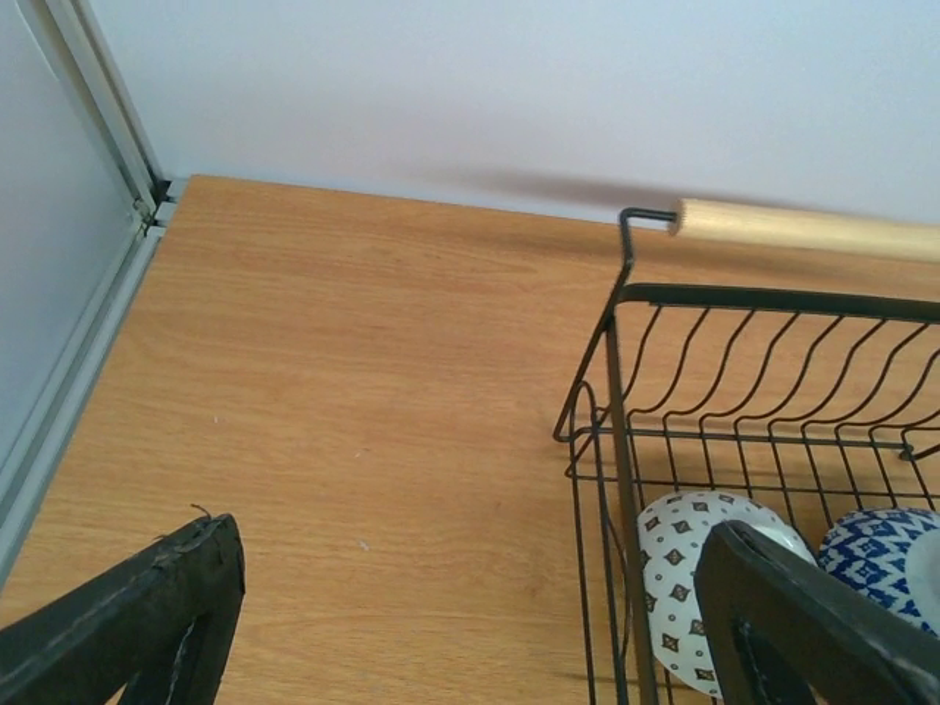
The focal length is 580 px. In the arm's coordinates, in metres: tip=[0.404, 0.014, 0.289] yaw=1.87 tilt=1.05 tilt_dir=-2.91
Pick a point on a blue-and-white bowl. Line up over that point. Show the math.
Blue-and-white bowl: at (883, 551)
Going straight down, the gripper lands at: (407, 677)
Error right in the image ≈ 0.270 m
Error up in the image ≈ 0.066 m
Image right, in the arm's axes = (cos(yaw), sin(yaw)) = (cos(1.87), sin(1.87)) = (-0.295, 0.956)
Image up, in the arm's axes = (-sin(yaw), cos(yaw)) = (-0.956, -0.295)
Move = error right · image right + error up · image up = 0.270 · (-0.295, 0.956) + 0.066 · (-0.956, -0.295) = (-0.143, 0.239) m
New position = tip + move = (0.404, 0.014) + (-0.143, 0.239) = (0.261, 0.253) m
Length of the move = √((-0.143)² + 0.239²) = 0.279 m
Already lined up (within 0.02 m)? 0.279 ≥ 0.02, so no
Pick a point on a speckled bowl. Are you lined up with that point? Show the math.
Speckled bowl: at (677, 522)
Going straight down, the gripper lands at: (407, 677)
Error right in the image ≈ 0.147 m
Error up in the image ≈ 0.078 m
Image right, in the arm's axes = (cos(yaw), sin(yaw)) = (cos(1.87), sin(1.87)) = (-0.295, 0.956)
Image up, in the arm's axes = (-sin(yaw), cos(yaw)) = (-0.956, -0.295)
Move = error right · image right + error up · image up = 0.147 · (-0.295, 0.956) + 0.078 · (-0.956, -0.295) = (-0.118, 0.118) m
New position = tip + move = (0.404, 0.014) + (-0.118, 0.118) = (0.286, 0.132) m
Length of the move = √((-0.118)² + 0.118²) = 0.167 m
Lined up (within 0.02 m)? 0.167 ≥ 0.02, so no
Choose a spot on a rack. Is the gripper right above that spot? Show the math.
Rack: at (787, 400)
Going straight down, the gripper lands at: (407, 677)
Error right in the image ≈ 0.267 m
Error up in the image ≈ 0.184 m
Image right, in the arm's axes = (cos(yaw), sin(yaw)) = (cos(1.87), sin(1.87)) = (-0.295, 0.956)
Image up, in the arm's axes = (-sin(yaw), cos(yaw)) = (-0.956, -0.295)
Move = error right · image right + error up · image up = 0.267 · (-0.295, 0.956) + 0.184 · (-0.956, -0.295) = (-0.255, 0.201) m
New position = tip + move = (0.404, 0.014) + (-0.255, 0.201) = (0.149, 0.215) m
Length of the move = √((-0.255)² + 0.201²) = 0.325 m
Lined up (within 0.02 m)? 0.325 ≥ 0.02, so no
